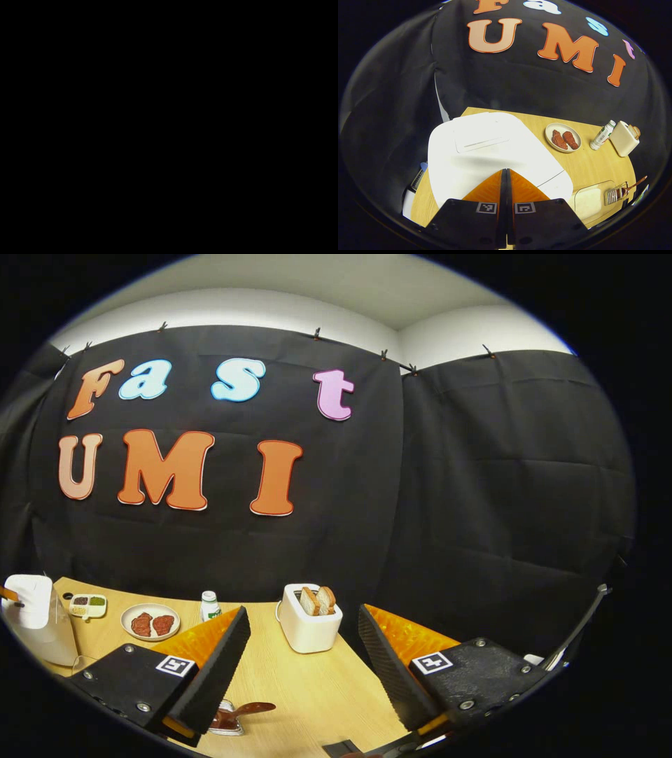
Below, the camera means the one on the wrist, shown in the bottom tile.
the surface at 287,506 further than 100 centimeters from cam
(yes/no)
No

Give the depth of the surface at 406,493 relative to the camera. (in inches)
Close to 37.5 inches.

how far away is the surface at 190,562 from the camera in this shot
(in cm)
Looks like 66.6 centimeters.

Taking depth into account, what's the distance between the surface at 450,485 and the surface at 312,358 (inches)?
About 32.5 inches.

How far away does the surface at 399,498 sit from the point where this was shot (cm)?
98.3 centimeters or so.

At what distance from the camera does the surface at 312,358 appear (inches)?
Roughly 30.5 inches from the viewpoint.

